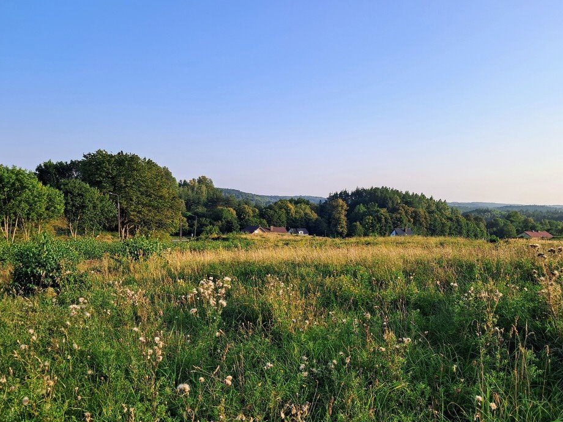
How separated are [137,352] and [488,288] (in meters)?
4.37

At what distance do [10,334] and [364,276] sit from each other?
517 cm

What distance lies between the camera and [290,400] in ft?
7.96

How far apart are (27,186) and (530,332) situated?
3475 cm

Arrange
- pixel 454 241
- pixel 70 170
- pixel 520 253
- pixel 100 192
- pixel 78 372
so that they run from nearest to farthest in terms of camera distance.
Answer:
pixel 78 372
pixel 520 253
pixel 454 241
pixel 100 192
pixel 70 170

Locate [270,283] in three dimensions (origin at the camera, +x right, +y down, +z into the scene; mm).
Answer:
(-177, 1240, 5361)

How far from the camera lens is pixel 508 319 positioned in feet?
11.7

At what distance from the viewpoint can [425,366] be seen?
2.92 meters

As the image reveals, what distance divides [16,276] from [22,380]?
17.2ft

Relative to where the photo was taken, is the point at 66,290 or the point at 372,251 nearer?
the point at 66,290

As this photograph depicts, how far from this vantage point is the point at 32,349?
3002 millimetres

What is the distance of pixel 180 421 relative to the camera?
236cm

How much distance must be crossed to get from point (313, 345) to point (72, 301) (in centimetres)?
424

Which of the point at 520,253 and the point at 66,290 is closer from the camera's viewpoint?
the point at 66,290

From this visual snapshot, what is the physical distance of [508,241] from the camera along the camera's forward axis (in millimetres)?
17561

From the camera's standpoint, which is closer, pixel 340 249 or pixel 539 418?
pixel 539 418

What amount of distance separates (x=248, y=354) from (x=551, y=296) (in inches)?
132

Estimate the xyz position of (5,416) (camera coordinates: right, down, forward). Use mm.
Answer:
(-1815, 1358, 2095)

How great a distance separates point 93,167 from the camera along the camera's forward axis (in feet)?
142

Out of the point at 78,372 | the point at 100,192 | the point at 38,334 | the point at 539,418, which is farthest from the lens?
the point at 100,192

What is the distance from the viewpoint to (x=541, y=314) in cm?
357

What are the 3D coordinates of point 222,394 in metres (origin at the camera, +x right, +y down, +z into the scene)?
(-0.47, 1.47, 2.50)

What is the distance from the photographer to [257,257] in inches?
374
